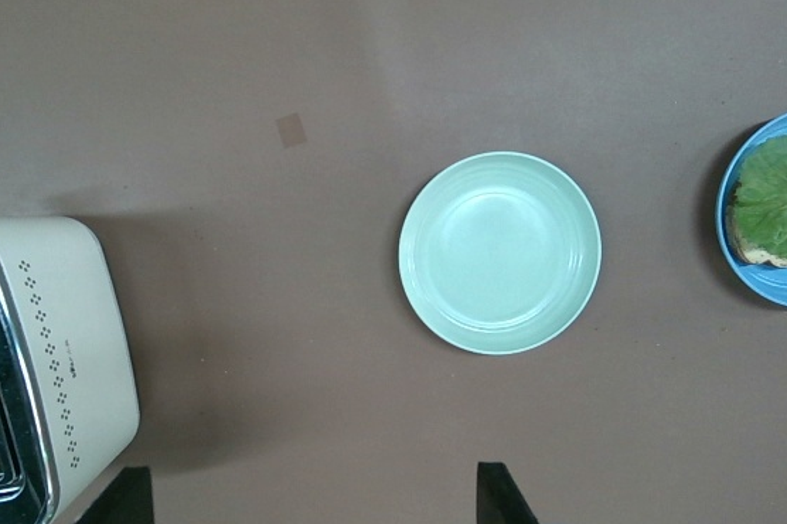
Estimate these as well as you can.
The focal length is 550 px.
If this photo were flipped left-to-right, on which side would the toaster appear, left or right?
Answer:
right
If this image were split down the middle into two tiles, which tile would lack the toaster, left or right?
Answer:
right
